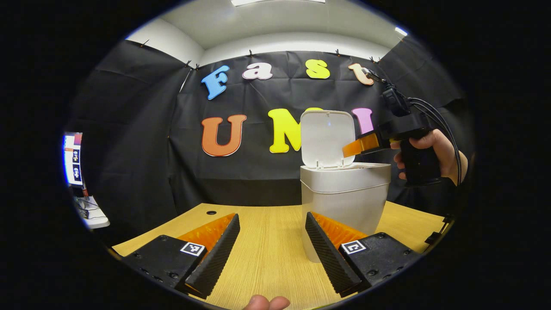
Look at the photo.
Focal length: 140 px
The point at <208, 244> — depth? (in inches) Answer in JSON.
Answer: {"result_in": 3.0}
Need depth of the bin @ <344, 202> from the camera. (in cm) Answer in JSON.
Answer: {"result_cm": 22.6}
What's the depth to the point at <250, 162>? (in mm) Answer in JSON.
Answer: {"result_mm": 795}
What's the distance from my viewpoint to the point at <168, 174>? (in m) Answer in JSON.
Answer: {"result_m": 0.736}
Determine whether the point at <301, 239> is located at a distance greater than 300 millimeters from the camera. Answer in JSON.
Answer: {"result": true}
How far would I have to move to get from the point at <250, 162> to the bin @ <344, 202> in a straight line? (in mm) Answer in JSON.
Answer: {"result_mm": 635}
